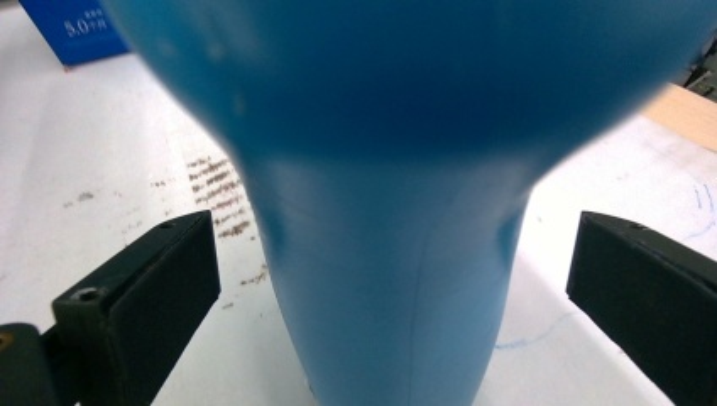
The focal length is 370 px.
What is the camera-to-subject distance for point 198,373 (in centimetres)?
14.8

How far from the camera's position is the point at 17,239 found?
0.657 ft

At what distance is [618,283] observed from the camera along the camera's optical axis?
79mm

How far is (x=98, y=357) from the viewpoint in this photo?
58 mm

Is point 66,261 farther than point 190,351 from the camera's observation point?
Yes

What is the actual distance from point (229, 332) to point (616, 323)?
0.141 meters

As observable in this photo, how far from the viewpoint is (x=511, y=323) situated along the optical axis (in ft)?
0.507

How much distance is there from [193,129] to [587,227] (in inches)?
9.81

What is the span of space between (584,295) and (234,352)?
131 mm

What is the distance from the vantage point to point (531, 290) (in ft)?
0.538

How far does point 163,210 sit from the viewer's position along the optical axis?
0.209 meters

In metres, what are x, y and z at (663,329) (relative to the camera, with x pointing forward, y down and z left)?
(0.069, 0.024, -0.058)

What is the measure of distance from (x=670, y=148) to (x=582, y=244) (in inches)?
7.43

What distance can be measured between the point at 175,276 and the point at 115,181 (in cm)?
19.2

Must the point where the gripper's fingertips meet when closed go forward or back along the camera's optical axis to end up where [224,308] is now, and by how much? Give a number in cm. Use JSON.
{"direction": "forward", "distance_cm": 5.5}

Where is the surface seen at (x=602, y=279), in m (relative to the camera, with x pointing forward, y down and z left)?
(0.083, 0.018, -0.056)

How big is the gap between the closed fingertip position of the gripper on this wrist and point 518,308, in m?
0.086

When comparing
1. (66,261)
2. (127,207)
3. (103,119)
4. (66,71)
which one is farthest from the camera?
(66,71)

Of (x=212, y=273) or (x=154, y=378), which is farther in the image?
(x=212, y=273)

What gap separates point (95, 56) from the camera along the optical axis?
0.335m

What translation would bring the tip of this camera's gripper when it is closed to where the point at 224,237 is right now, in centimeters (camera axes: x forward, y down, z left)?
(8.2, 1.2, 7.9)

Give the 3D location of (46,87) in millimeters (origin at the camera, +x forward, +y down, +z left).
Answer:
(313, -99, 267)

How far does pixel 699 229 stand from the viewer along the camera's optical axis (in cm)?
17.9

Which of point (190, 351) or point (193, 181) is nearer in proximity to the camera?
point (190, 351)

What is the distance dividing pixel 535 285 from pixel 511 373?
0.140 feet

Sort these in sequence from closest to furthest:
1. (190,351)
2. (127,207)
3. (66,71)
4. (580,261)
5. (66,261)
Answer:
(580,261), (190,351), (66,261), (127,207), (66,71)

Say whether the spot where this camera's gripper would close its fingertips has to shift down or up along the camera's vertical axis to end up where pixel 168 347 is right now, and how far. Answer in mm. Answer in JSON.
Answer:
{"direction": "down", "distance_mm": 22}
